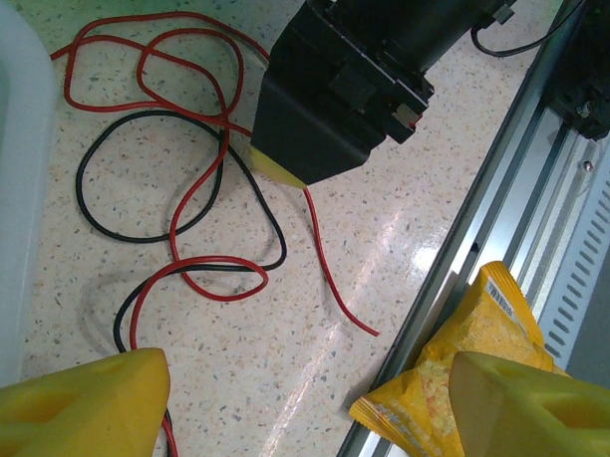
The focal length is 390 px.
How far away does the tabletop near (383, 241) sit from the point where this was shot?
In camera coordinates, the tabletop near (383, 241) has a depth of 10.8 inches.

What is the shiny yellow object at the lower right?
A sealed packet, like a snack bag.

Which is closest to the camera between the yellow snack bag near (482, 310) and the point near (9, 190)?
Measured from the camera, the closer of the yellow snack bag near (482, 310) and the point near (9, 190) is the point near (9, 190).

camera to the metal rail near (502, 190) distance pls
The metal rail near (502, 190) sits 12.4 inches from the camera.

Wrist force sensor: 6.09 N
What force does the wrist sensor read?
The wrist force sensor reads 6.09 N.

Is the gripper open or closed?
Open.

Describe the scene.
A speckled, light-coloured surface has loose red and black wires lying across it, with a black device with a yellow tip above them. A shiny yellow packet rests by metal rails on the right, and part of a white object shows at the left edge. Two yellow gripper fingers are visible at the bottom corners.

